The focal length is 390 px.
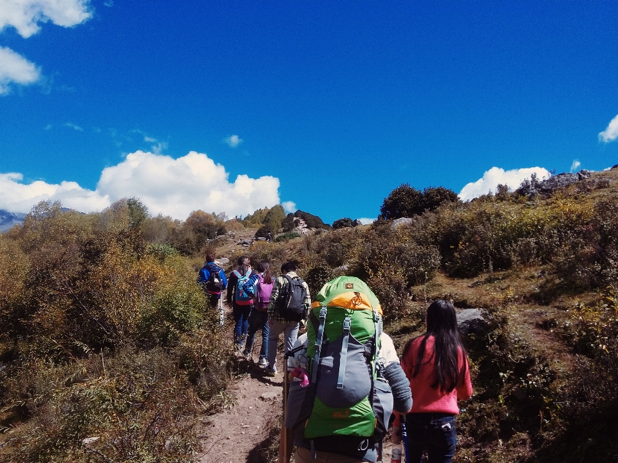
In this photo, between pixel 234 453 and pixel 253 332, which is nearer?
pixel 234 453

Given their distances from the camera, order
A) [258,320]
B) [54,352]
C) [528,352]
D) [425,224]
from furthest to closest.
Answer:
1. [425,224]
2. [54,352]
3. [258,320]
4. [528,352]

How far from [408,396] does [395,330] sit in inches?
172

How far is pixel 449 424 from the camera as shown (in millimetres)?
2836

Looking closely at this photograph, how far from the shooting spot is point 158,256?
18.1 meters

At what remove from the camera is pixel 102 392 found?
526 centimetres

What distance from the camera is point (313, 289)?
10570mm

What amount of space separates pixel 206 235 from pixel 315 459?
1361 inches

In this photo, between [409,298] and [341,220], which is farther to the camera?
[341,220]

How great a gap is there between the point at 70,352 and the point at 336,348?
28.4 feet

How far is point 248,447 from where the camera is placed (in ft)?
17.7

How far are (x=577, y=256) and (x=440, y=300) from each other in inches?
189

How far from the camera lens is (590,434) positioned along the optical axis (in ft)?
11.5

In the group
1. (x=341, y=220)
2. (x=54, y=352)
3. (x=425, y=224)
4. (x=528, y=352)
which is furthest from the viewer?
(x=341, y=220)

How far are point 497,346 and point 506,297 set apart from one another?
1.34m

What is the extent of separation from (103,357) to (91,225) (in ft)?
67.6

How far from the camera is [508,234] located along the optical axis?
28.1 ft

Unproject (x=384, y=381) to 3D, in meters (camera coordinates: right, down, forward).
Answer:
(0.49, 0.96, 2.48)

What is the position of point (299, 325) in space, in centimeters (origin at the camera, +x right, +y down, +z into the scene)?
(-15, 151, 620)

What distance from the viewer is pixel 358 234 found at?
1462cm

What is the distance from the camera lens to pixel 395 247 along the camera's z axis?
9711mm

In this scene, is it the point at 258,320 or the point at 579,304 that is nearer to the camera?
the point at 579,304

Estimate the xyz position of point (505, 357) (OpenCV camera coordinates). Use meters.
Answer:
(2.45, 1.58, 4.81)
